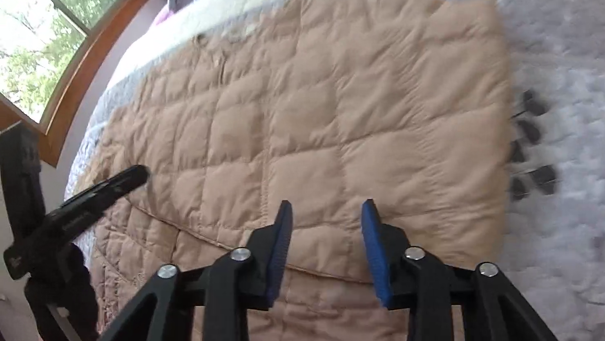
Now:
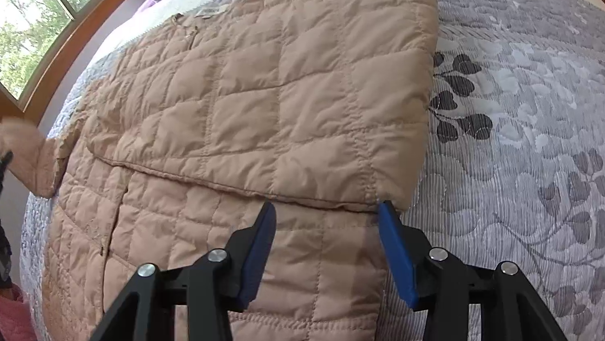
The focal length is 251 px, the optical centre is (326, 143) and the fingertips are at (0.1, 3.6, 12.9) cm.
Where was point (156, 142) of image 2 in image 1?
[203, 206]
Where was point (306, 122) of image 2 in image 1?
[382, 196]
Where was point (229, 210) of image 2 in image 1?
[304, 289]
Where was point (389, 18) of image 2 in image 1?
[464, 59]
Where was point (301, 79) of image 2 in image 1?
[367, 137]
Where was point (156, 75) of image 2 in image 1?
[188, 117]
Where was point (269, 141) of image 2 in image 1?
[337, 214]
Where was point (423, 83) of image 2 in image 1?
[506, 146]
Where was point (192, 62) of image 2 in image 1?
[231, 108]
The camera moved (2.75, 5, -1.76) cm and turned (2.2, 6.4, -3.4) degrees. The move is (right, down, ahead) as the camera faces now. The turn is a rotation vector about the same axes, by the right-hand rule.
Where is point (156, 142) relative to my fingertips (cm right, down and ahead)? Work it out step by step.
Match in image 1: (203, 206)
Lens distortion: too large to triangulate
Depth by eye: about 18.4 cm
Right of the camera: about -14.9 cm
Down from the camera: about -0.1 cm
Offset = (right, down, depth) - fingertips = (-14.9, -0.1, 18.4) - (0.1, 3.6, 12.9) = (-15.0, -3.7, 5.5) cm
Between the fingers? no
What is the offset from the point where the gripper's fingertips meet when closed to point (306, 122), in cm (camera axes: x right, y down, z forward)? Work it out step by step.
Match in image 1: (382, 196)
Lens distortion: small
Corrected for the turn = (382, 196) rotated by (-2.2, -6.4, 3.4) degrees = (350, 208)
Disparity in y = 208 - 122 = 86 px
Pixels from centre = 208 - 143 = 65 px
Depth = (focal length * move down - pixels from centre * move ahead) / disparity = (251 * 5 - 65 * (-1.76)) / 86 = (1255 - (-114.4)) / 86 = 1369.4 / 86 = 15.9 cm
Right of the camera = (x - centre x) * depth / focal length = (306 - 326) * 15.9 / 251 = -1.3 cm
Down from the camera = (y - centre y) * depth / focal length = (122 - 143) * 15.9 / 251 = -1.3 cm
Offset = (right, down, depth) - fingertips = (-1.3, -1.3, 15.9) - (0.1, 3.6, 12.9) = (-1.4, -4.9, 3.0) cm
Between the fingers? no
